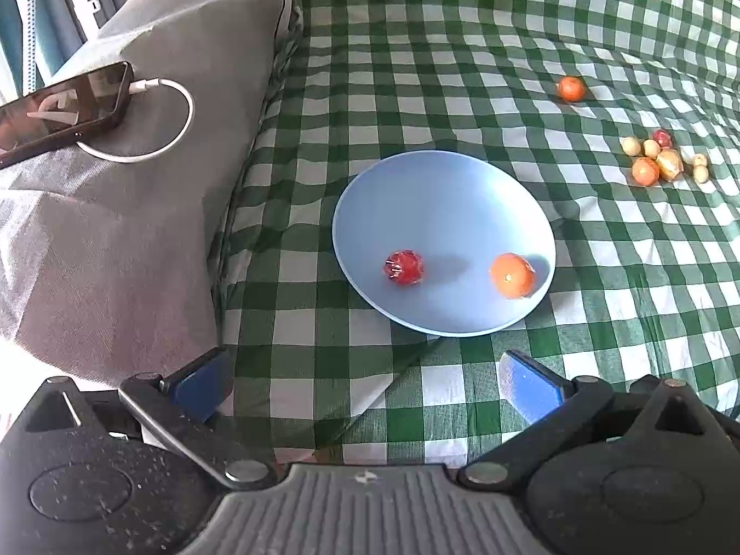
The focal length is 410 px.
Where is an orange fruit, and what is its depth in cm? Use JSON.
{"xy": [512, 275], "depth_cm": 30.7}
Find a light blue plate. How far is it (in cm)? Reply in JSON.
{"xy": [452, 208], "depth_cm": 37.3}
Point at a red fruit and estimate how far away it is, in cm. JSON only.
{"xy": [403, 265], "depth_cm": 31.4}
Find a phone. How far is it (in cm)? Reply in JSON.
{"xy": [68, 112], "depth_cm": 21.4}
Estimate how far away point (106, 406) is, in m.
0.081
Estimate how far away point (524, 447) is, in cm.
6.7
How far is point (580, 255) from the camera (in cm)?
35.2
